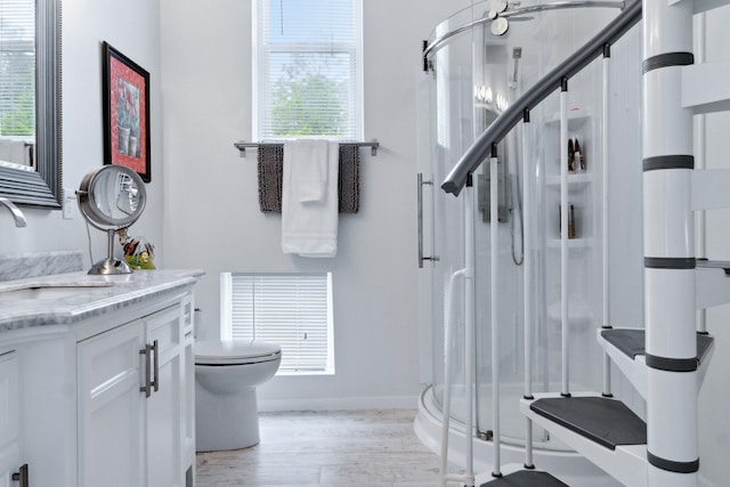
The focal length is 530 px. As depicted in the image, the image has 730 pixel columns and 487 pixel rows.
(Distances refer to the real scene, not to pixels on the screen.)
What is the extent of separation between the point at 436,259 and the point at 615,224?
2.76 feet

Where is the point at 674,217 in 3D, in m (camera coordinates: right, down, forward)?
(0.49, -0.04, 0.85)

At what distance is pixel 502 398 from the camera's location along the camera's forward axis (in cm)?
235

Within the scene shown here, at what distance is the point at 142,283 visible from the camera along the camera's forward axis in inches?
59.8

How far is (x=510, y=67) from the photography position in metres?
2.30

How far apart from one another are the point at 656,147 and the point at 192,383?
1.65 meters

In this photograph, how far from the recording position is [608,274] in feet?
5.19

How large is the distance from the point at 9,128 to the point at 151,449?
1138 mm

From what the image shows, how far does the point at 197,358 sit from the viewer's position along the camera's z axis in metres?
2.36

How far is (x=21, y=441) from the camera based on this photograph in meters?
0.94

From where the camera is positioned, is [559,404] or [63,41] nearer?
[559,404]

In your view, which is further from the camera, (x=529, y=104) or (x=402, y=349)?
(x=402, y=349)

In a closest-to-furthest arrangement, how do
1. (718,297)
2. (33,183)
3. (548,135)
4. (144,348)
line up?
(718,297), (144,348), (33,183), (548,135)

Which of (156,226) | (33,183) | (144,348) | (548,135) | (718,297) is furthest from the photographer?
(156,226)

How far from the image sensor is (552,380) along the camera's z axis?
225 cm

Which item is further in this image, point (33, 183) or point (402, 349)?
point (402, 349)

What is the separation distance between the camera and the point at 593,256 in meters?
2.25

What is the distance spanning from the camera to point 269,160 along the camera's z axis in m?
2.96

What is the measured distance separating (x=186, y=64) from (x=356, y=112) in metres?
1.00

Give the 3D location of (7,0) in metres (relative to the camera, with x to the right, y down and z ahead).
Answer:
(-1.16, -0.79, 1.72)

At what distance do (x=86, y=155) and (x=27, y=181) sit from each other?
0.45 metres

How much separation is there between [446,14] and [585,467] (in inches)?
96.2

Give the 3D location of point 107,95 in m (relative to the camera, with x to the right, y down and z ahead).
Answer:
(-1.15, -0.66, 2.38)
